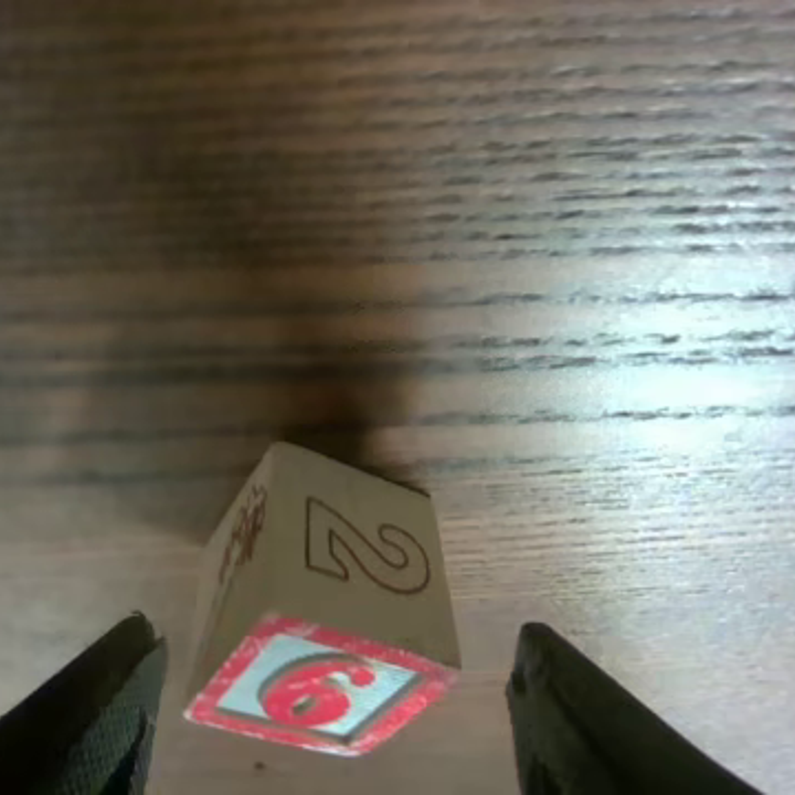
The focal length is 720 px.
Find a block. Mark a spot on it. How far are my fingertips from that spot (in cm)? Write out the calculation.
Where the fingertips would meet: at (330, 659), depth ≈ 9.5 cm
Block: at (325, 659), depth ≈ 9.0 cm
Forward = object depth − fingertip depth = 9.0 − 9.5 = -0.5 cm
Right of the fingertips ≈ -0.1 cm
Down from the fingertips ≈ -0.2 cm
Distance = √(forward² + right² + down²) = √((-0.5)² + (-0.1)² + (-0.2)²) = 0.5 cm
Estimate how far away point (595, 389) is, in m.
0.103
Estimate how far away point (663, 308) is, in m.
0.094
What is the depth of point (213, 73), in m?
0.075
